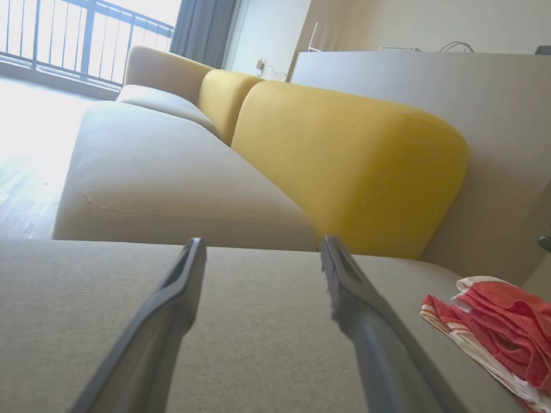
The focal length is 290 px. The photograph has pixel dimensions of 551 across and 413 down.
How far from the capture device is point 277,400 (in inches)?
8.66

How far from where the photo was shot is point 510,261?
0.718 metres

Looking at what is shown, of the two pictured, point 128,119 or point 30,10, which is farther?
point 30,10

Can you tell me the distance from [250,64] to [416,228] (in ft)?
6.224

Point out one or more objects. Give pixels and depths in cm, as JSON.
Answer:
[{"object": "bunched red-and-white garment", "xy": [511, 339], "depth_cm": 32.7}, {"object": "sunlit balcony railing", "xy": [58, 41], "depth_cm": 235.3}]

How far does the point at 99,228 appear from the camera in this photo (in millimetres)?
476

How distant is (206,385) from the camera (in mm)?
211

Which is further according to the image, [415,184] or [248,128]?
[248,128]

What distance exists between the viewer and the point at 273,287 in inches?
13.78

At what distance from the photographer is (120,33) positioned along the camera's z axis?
254.4cm

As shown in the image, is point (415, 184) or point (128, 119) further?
point (128, 119)

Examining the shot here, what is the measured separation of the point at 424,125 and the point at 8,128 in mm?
1814

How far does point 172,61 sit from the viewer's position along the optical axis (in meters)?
2.081

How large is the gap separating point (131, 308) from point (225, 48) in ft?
10.105

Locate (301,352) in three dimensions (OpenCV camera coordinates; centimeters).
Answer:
(2.4, 13.4, 27.1)

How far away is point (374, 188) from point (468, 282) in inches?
13.52

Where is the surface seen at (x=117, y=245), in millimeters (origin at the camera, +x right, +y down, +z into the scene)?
(-192, 48, 345)

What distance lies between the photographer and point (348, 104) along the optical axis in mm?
816
